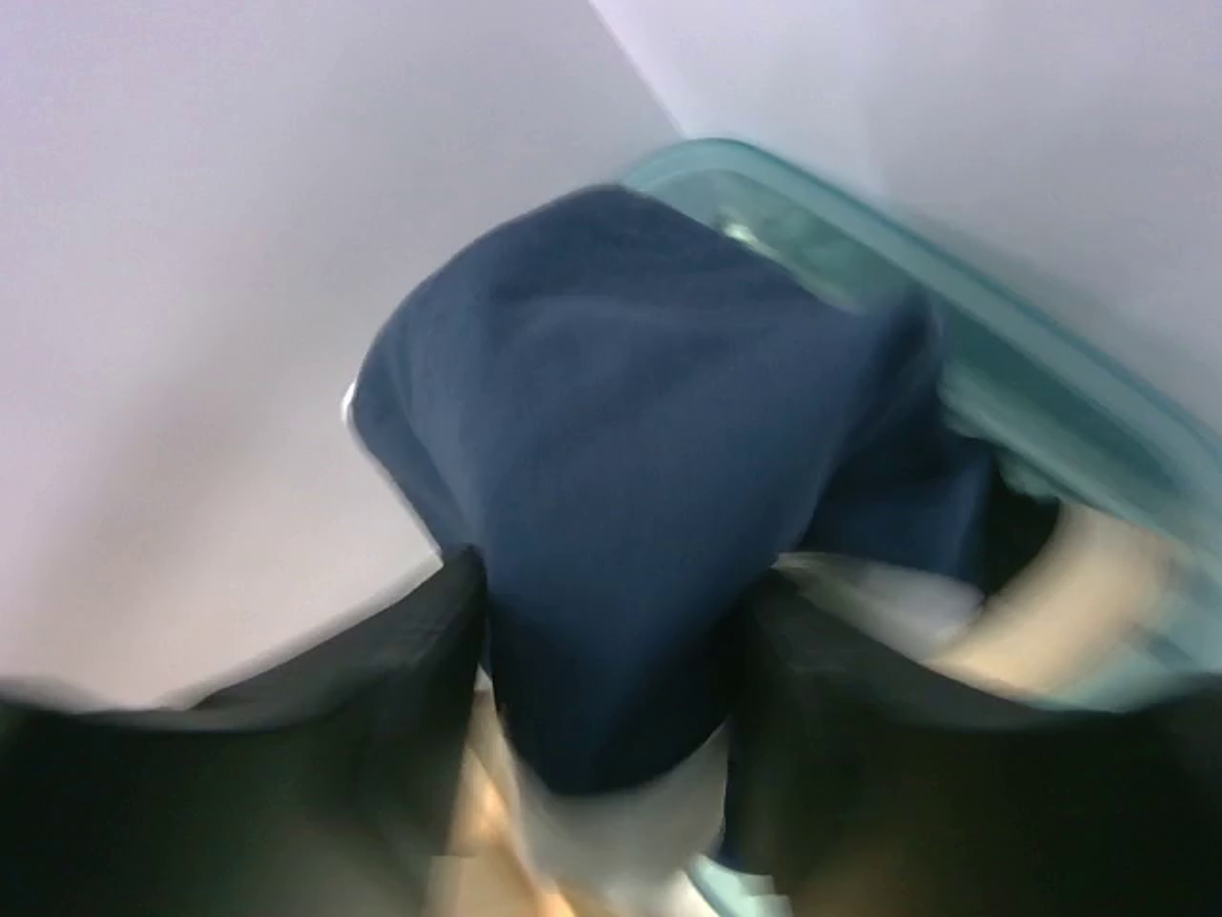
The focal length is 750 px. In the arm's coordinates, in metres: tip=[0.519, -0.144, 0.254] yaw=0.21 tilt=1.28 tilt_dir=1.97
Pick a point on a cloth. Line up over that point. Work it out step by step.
Cloth: at (608, 402)
Where the gripper would land: (592, 550)
Error right in the picture ≈ 0.017 m
Error up in the picture ≈ 0.020 m
Picture right, in the arm's axes = (cos(yaw), sin(yaw)) = (cos(0.21), sin(0.21)) = (0.978, 0.208)
Picture up, in the arm's axes = (-sin(yaw), cos(yaw)) = (-0.208, 0.978)
Move = error right · picture right + error up · picture up = 0.017 · (0.978, 0.208) + 0.020 · (-0.208, 0.978) = (0.012, 0.023) m
New position = tip + move = (0.519, -0.144) + (0.012, 0.023) = (0.531, -0.121) m
Length of the move = √(0.012² + 0.023²) = 0.026 m
Lined up already (within 0.02 m)? 0.026 ≥ 0.02, so no
